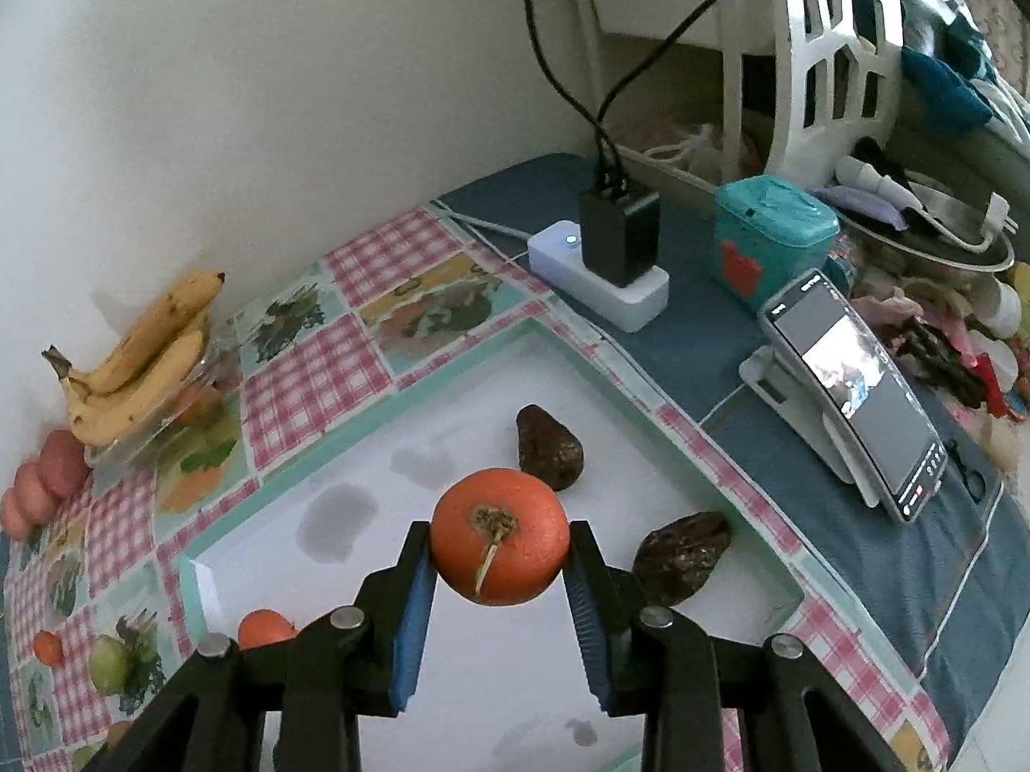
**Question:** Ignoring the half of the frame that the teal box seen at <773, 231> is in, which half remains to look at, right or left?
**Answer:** left

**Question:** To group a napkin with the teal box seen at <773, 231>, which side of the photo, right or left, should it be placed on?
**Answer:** right

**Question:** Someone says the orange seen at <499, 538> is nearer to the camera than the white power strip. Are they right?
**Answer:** yes

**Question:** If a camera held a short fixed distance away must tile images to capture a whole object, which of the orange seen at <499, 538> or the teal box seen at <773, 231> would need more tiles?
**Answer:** the teal box

